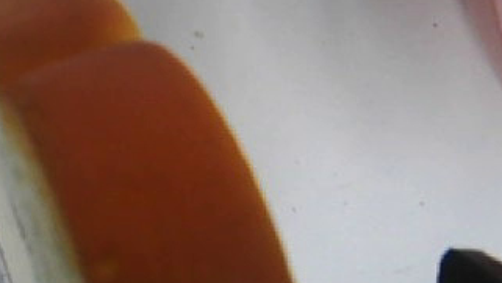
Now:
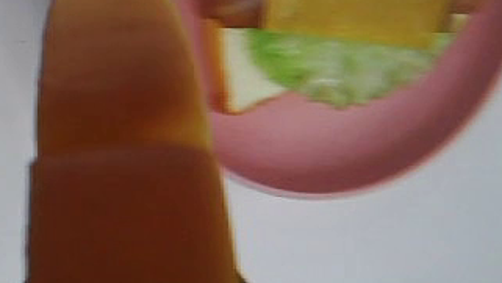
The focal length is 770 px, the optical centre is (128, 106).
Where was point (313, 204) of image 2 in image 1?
out of view
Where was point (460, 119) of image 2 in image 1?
out of view
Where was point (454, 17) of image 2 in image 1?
out of view
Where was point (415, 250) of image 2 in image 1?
out of view
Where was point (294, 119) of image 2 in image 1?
out of view
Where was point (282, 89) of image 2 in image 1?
out of view
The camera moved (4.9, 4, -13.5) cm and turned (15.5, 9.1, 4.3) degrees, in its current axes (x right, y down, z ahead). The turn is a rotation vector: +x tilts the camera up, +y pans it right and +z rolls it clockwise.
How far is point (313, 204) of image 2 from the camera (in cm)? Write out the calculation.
Same point in image 1: out of view, so can't triangulate
Estimated depth ≈ 37.9 cm
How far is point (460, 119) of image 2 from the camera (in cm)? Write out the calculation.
Same point in image 1: out of view, so can't triangulate
Estimated depth ≈ 37.0 cm
